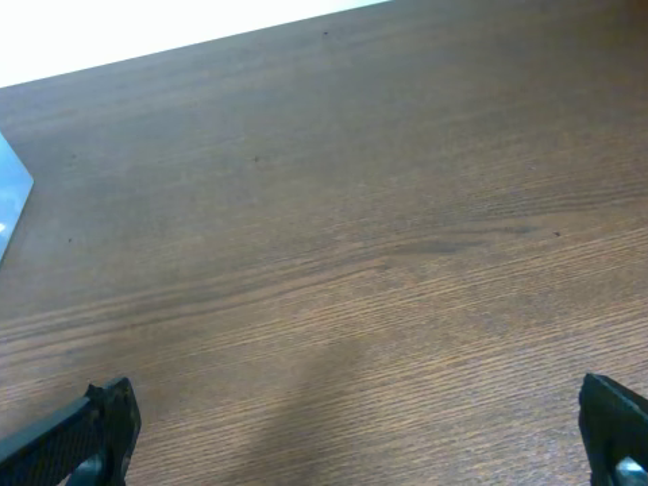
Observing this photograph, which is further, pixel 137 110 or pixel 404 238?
pixel 137 110

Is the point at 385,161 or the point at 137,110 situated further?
the point at 137,110

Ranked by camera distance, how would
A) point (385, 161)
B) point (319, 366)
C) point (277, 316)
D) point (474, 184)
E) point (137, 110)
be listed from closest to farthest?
point (319, 366) → point (277, 316) → point (474, 184) → point (385, 161) → point (137, 110)

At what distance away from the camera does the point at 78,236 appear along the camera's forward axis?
34.2cm

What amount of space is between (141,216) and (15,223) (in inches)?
4.23

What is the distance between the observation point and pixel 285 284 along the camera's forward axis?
0.28 meters

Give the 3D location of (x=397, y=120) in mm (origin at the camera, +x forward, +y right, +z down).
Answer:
(378, 65, -107)

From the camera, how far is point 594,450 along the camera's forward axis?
0.08 m

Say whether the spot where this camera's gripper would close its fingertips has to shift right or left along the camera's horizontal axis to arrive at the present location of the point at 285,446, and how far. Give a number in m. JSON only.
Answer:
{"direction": "left", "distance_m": 0.024}

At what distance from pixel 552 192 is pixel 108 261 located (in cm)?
31.6

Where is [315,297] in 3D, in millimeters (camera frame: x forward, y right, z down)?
(269, -5, 33)

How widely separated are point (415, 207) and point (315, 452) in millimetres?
172

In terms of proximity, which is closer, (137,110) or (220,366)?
(220,366)

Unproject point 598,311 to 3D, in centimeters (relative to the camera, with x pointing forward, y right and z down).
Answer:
(23.1, 15.1, 3.7)

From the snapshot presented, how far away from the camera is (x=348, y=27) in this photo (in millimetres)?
523

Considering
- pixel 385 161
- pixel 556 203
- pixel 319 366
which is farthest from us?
pixel 385 161

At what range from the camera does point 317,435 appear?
21.4 cm

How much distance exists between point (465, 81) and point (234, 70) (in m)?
0.25

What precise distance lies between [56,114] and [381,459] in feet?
1.60

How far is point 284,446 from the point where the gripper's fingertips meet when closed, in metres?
0.14

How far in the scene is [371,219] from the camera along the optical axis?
0.998 ft

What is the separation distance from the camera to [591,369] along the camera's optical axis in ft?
0.69

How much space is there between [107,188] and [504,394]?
342 millimetres

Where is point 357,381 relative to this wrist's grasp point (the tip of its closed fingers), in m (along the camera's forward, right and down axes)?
(0.134, 0.012, 0.038)

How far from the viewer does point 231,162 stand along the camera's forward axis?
0.38m

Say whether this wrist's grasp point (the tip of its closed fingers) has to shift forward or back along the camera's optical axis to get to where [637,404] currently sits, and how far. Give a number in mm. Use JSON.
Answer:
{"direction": "back", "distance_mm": 23}

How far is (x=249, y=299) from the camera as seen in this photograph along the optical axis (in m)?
0.28
